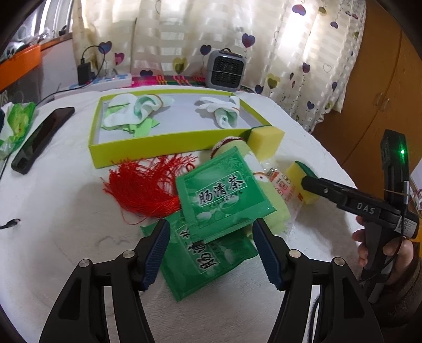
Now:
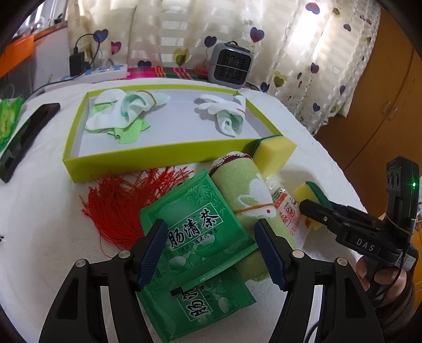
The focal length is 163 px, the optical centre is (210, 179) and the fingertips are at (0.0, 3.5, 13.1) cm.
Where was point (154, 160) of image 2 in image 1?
[165, 147]
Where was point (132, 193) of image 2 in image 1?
[147, 174]
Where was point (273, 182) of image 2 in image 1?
[267, 164]
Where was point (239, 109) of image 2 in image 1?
[234, 107]
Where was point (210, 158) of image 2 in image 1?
[211, 146]
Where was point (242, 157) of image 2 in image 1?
[237, 140]
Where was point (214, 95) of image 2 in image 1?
[211, 97]
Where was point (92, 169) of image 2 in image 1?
[113, 155]
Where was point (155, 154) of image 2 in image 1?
[166, 142]
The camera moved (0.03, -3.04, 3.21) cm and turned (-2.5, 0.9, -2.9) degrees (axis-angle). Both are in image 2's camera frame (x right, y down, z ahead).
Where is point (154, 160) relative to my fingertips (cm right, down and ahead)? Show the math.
Match in image 1: (165, 147)
Lens distortion: small
Corrected for the turn = (165, 147) rotated by (2.5, -0.9, 2.9) degrees = (164, 137)
Disparity in y = 137 − 160 = -23 px
Pixels from centre = 137 − 179 = -42 px
Depth = (focal length × move down − pixels from centre × move ahead) / disparity = (163 × (-3.04) − (-42) × 3.21) / (-23) = (-495.52 − (-134.82)) / (-23) = -360.7 / (-23) = 15.7 cm
Right of the camera ≈ -5.7 cm
Down from the camera ≈ -2.0 cm
Offset = (right, down, depth) − fingertips = (-5.7, -2.0, 15.7) − (0.0, 3.5, 13.1) = (-5.7, -5.5, 2.6) cm
Between the fingers? no
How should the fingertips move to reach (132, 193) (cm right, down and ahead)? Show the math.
Match in image 1: (147, 174)
Lens distortion: too large to triangulate
Depth ≈ 14.0 cm
Right of the camera ≈ -7.3 cm
Down from the camera ≈ 1.4 cm
Offset = (right, down, depth) − fingertips = (-7.3, 1.4, 14.0) − (0.0, 3.5, 13.1) = (-7.3, -2.1, 0.9) cm
Between the fingers? no
